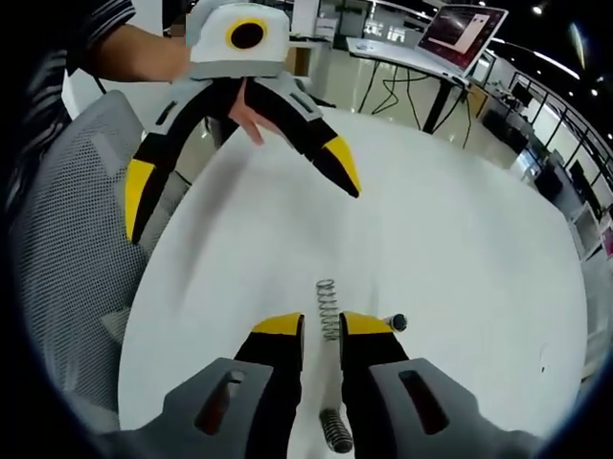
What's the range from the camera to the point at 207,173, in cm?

23.6 cm

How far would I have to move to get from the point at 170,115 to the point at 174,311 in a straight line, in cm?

16.1 cm

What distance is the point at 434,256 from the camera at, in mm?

193 mm

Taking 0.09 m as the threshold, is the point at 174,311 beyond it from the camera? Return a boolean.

True

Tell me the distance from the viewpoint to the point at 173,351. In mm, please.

118 mm

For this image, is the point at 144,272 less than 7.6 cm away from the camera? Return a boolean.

False

